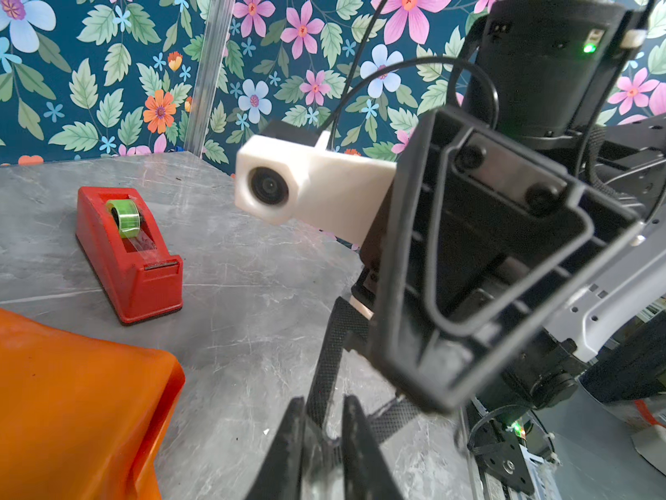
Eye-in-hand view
Of the spot at x=198, y=188 and the spot at x=612, y=214, which one is farther from the camera?
=> The spot at x=198, y=188.
What's the z-distance of the spot at x=571, y=36 from the camera? (in centimetres)
=> About 13.4 centimeters.
What's the as-the-crow-flies distance from the spot at x=326, y=51 to the spot at x=112, y=461? (in centimetres)
=> About 68.5 centimeters.
Check which of the spot at x=470, y=150 and the spot at x=112, y=461 is farther from the camera.
=> The spot at x=112, y=461.
